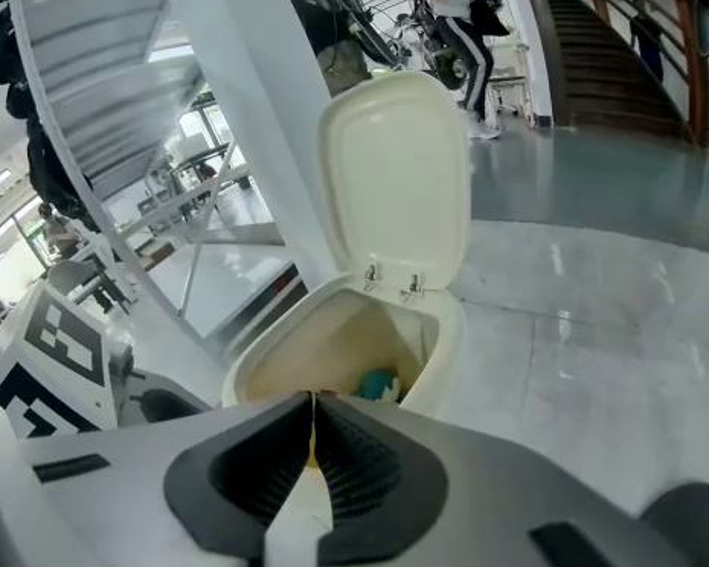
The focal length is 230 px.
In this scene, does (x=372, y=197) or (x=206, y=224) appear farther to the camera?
(x=206, y=224)

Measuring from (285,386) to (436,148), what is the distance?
0.360m

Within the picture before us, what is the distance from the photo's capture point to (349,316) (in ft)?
1.213

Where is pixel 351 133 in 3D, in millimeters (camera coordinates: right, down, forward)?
(1, -175, 241)

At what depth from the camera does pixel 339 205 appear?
11.84 inches

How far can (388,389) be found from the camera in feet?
1.419

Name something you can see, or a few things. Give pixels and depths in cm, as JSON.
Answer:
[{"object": "raised lid", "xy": [395, 185], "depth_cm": 25.0}, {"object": "bin", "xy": [270, 357], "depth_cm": 28.5}]

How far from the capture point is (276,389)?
30.3 cm

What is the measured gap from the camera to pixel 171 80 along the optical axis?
46.1 cm

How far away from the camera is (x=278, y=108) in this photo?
0.443 metres

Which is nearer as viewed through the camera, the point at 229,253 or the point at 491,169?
the point at 491,169

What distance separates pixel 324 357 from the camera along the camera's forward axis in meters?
0.373

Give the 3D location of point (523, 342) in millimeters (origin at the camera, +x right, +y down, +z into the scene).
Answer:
(470, 162, 572)

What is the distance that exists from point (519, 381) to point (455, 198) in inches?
20.60

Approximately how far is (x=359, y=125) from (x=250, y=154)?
0.486m

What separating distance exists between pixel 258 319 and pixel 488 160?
47.98 inches

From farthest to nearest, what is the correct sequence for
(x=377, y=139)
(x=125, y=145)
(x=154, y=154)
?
(x=154, y=154) > (x=125, y=145) > (x=377, y=139)

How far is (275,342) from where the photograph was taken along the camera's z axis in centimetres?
28.7
